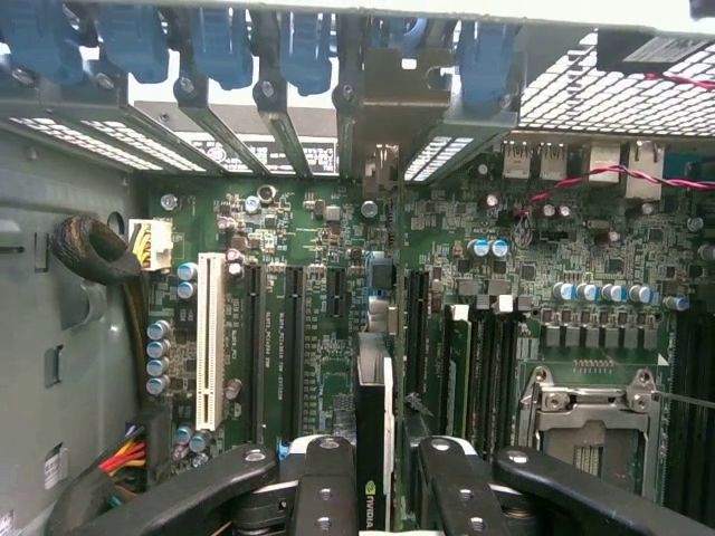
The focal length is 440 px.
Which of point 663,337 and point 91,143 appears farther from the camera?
point 663,337

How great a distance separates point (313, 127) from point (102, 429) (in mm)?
173

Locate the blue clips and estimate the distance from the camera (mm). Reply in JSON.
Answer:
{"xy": [222, 44], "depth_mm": 97}

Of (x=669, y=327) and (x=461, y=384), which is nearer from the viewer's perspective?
(x=461, y=384)

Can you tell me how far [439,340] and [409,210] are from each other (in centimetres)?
6.8

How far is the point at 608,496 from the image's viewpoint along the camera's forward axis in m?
0.084

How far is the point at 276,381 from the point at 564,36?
18.8cm

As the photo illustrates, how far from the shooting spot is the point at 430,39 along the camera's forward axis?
0.105 m

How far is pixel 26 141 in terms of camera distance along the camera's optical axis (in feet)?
0.468

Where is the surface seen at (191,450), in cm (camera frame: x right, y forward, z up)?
(-8.4, 22.2, -9.0)

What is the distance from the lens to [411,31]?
0.328ft

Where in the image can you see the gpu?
(374,380)

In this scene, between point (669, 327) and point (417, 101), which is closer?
point (417, 101)

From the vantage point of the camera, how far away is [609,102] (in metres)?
0.151

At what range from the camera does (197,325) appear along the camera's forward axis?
0.221 meters

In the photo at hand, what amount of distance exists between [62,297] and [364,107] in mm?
136

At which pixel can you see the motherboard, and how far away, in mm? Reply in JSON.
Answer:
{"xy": [559, 246], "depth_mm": 226}

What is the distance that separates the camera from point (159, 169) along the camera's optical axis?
205 mm

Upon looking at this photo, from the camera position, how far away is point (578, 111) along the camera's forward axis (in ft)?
0.533

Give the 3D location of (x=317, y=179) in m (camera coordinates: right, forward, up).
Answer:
(-0.019, 0.221, 0.047)

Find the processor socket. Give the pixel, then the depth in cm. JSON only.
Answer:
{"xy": [587, 420], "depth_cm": 22.6}
